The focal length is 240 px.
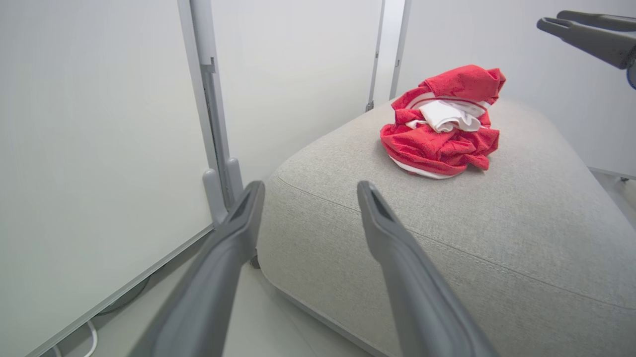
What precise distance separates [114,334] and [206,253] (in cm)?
66.3

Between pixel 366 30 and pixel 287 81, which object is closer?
pixel 287 81

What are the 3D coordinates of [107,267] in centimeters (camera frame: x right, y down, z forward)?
(-42.8, 19.8, 47.1)

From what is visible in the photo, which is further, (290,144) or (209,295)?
(290,144)

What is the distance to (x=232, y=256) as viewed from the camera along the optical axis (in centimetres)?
7.4

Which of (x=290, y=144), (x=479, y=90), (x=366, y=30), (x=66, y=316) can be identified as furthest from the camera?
(x=366, y=30)

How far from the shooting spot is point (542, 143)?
1.635 feet

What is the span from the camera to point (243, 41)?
24.44 inches

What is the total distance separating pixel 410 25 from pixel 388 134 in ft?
3.990

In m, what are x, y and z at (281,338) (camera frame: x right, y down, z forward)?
(-0.078, 0.354, 0.502)

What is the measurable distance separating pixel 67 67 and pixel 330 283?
1.717ft

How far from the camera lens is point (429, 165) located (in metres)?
0.355

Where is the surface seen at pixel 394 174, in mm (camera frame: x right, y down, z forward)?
(118, 6, 380)

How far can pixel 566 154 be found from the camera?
458mm

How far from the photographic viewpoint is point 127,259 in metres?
0.505

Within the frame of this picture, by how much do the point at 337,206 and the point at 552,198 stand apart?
0.967ft

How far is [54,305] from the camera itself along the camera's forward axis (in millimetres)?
402

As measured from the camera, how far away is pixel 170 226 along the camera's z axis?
577mm

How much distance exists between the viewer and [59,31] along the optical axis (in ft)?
1.070

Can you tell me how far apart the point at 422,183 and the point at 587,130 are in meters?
1.257

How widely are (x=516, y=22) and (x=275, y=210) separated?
4.405 feet

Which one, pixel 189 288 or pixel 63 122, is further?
pixel 63 122

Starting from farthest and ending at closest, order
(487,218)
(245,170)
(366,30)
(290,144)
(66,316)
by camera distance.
(366,30) → (290,144) → (245,170) → (66,316) → (487,218)
